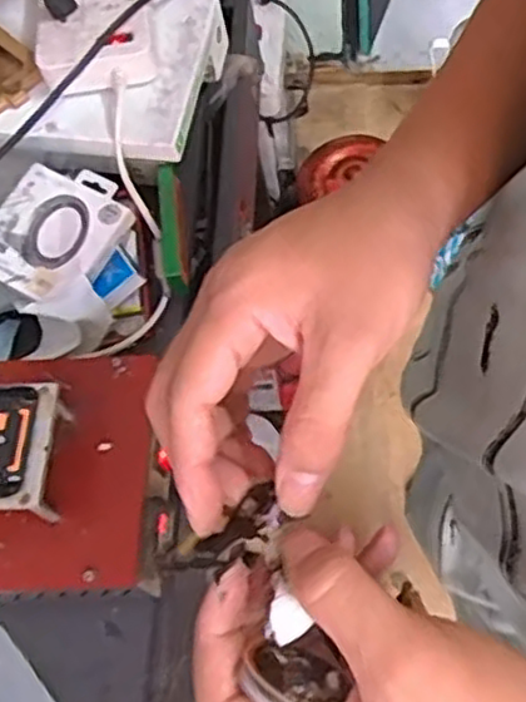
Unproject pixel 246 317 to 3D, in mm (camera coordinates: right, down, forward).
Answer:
(-5, -14, 307)

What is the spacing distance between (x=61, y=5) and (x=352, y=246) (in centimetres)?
51.9

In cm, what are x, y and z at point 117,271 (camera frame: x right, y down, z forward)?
(-12.2, -7.2, 69.3)

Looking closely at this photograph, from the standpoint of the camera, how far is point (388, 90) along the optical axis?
67.61 inches

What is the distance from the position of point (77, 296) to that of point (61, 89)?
18.2 centimetres

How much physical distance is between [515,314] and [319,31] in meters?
1.418

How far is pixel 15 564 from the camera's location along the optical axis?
1.884ft

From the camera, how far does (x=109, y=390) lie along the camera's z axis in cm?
60.5

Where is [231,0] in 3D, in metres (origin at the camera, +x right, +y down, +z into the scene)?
(-0.037, -0.406, 0.876)

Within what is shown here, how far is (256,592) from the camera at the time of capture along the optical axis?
1.063 ft

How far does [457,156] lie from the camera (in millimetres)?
325

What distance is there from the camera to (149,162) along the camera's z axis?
0.722 m

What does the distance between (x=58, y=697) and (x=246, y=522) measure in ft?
1.189

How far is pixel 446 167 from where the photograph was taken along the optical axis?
322 millimetres

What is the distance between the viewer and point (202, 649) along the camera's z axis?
1.013 ft

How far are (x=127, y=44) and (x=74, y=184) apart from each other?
0.133 metres

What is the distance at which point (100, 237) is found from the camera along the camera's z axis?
677 millimetres

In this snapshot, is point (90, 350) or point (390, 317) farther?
point (90, 350)

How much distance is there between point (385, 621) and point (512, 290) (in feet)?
0.444
